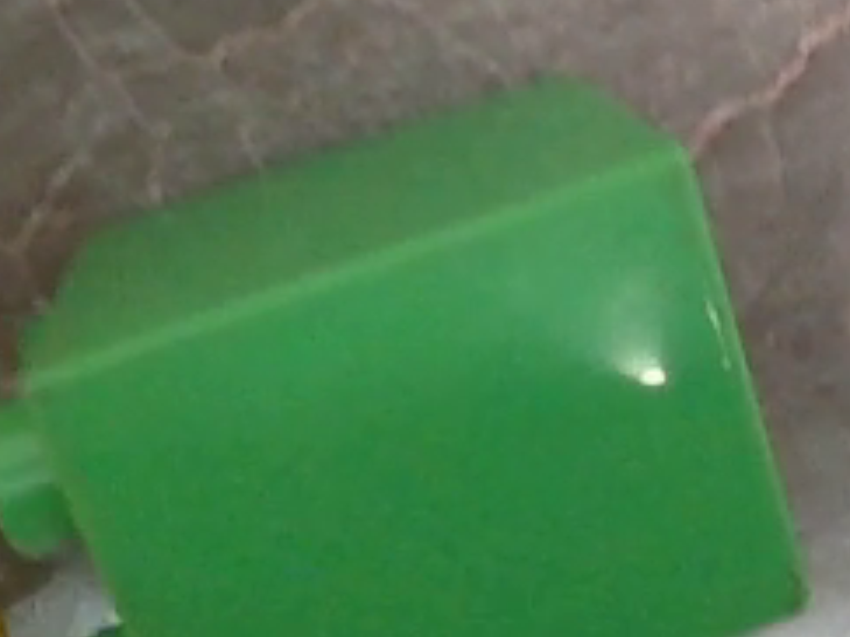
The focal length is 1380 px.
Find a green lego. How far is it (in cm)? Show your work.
Position in the image: (390, 418)
Edge pixels: (99, 570), (729, 307)
Size in the image = √((729 - 99)² + (570 - 307)²) = 683 px
Real size ≈ 3.7 cm
Depth = focal length × real size / size in the image = 1380 × 3.7 / 683 = 7.5 cm
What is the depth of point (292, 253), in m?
0.079
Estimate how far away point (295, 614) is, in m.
0.076
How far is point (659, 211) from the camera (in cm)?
7.8
